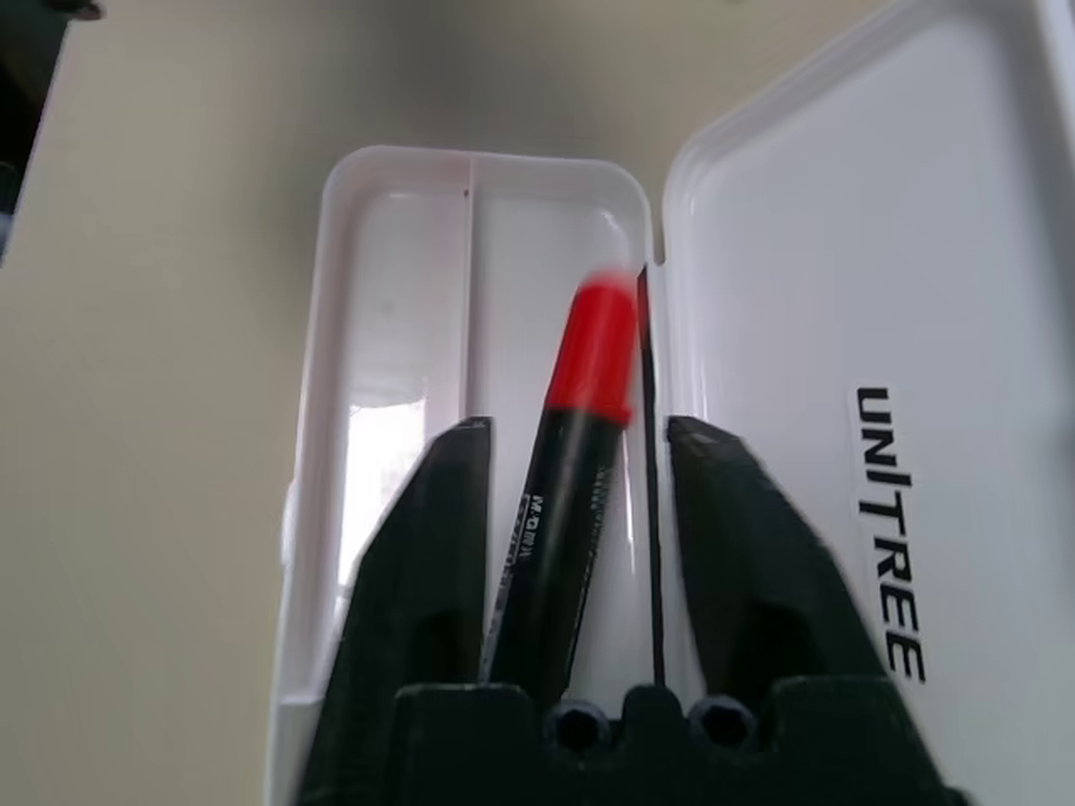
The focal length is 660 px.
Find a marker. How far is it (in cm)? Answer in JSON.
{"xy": [588, 415], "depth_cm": 14.8}
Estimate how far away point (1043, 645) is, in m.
0.09
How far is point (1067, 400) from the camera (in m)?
0.10
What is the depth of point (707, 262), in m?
0.17
